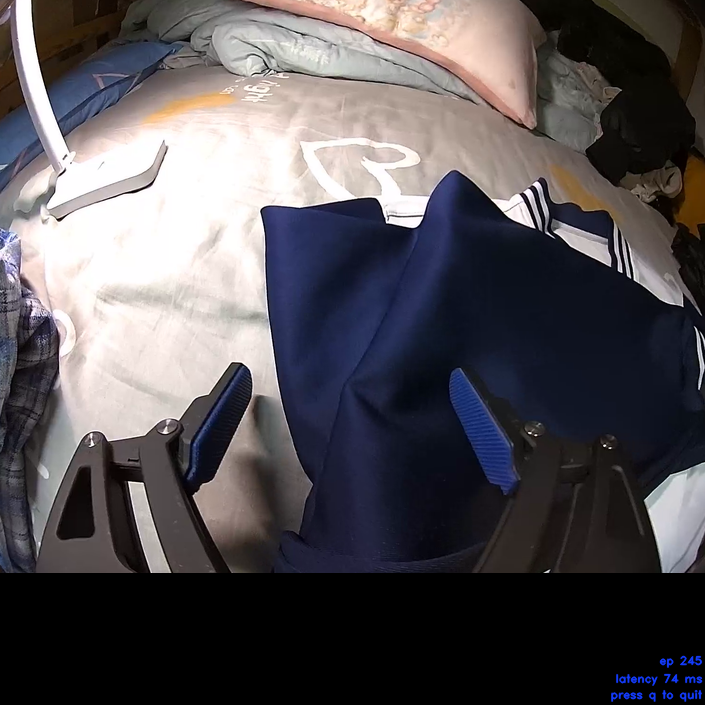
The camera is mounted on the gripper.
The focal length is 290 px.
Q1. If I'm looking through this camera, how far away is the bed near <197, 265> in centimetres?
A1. Estimated at 15.5cm.

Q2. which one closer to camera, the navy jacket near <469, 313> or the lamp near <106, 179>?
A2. The navy jacket is the nearer one.

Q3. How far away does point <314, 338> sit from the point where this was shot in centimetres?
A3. Its depth is about 13.1cm.

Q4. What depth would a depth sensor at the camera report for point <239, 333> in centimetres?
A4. Somewhere near 13.5cm.

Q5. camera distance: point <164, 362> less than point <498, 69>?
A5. Yes.

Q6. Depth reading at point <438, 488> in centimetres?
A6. Somewhere near 8.0cm.

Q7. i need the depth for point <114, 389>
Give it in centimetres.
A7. It's 9.9cm away.

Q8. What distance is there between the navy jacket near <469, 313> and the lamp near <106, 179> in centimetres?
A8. That's roughly 29.2cm.

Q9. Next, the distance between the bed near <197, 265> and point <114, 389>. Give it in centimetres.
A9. About 8.6cm apart.

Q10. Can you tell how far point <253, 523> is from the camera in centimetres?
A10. Maybe 8.2cm.

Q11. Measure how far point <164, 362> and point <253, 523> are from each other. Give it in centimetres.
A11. I'd say 8.3cm.

